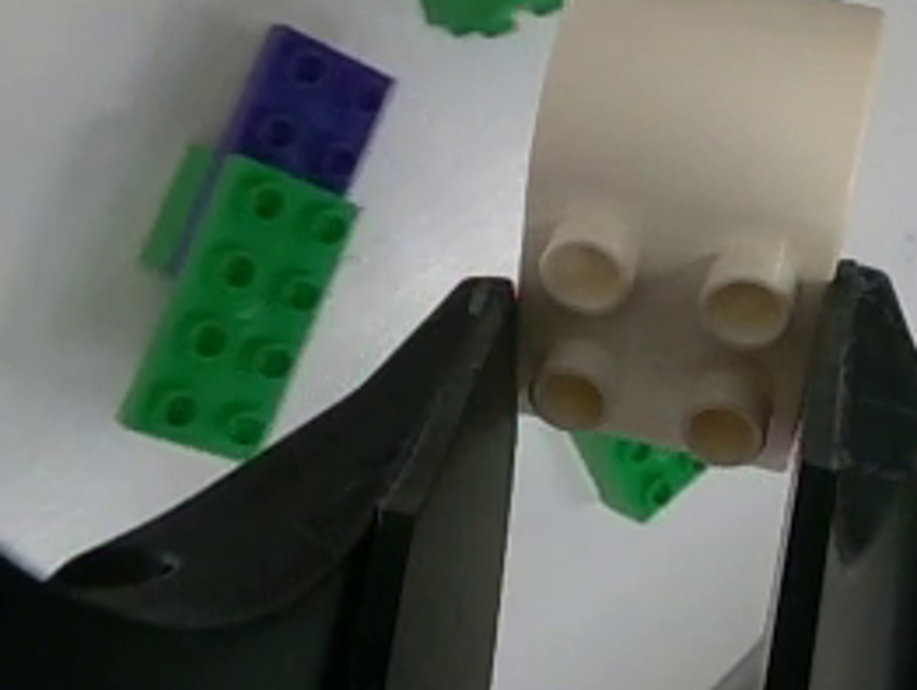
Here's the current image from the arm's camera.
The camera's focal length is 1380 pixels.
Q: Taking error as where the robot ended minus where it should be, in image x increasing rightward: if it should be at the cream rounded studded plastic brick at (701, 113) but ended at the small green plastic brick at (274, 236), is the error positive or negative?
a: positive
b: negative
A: b
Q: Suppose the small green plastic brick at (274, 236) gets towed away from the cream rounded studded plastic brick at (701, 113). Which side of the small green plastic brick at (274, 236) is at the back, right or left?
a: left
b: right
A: b
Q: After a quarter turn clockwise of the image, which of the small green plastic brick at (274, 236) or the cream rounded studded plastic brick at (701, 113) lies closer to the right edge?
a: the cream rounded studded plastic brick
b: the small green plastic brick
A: a
